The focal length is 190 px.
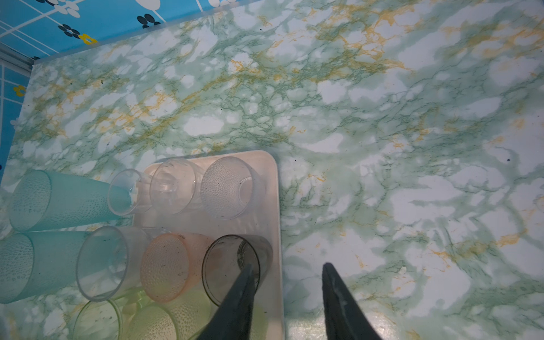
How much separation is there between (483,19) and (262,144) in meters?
0.385

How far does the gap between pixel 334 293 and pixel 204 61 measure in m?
0.447

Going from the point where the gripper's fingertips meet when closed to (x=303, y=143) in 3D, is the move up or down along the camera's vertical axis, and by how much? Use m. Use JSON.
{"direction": "up", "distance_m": 0.083}

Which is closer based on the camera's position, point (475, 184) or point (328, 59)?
point (475, 184)

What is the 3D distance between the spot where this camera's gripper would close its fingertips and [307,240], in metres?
0.196

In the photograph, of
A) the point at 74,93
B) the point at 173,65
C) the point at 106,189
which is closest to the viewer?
the point at 106,189

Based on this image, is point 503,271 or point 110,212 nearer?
point 503,271

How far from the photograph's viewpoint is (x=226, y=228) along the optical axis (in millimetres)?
308

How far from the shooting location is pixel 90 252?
25.7cm

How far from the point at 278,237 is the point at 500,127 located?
1.094 ft

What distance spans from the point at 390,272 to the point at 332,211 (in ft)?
0.331

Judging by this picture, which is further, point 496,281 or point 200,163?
point 200,163

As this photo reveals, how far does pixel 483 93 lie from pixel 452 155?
9.8cm

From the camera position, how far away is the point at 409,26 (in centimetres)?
31.3

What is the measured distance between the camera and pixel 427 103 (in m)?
0.282

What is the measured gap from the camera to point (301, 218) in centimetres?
28.8

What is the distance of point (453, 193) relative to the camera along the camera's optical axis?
253mm

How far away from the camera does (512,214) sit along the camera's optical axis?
0.769 feet

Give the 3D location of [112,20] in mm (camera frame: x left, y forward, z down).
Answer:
(432, 468, -331)

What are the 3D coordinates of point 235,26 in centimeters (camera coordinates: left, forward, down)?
(10.8, 39.4, -26.8)

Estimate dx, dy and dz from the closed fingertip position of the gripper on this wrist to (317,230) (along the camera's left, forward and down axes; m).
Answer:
(-0.046, 0.185, 0.040)

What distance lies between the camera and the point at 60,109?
0.462 m

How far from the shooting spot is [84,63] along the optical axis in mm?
478

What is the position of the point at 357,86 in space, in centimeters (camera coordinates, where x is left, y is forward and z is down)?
(-11.3, 31.1, -11.9)

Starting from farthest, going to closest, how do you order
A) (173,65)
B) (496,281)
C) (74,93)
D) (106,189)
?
(74,93) > (173,65) > (106,189) > (496,281)

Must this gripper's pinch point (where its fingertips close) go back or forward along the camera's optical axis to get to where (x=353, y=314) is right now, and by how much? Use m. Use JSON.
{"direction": "back", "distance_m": 0.029}

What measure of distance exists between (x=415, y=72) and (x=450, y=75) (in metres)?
0.047
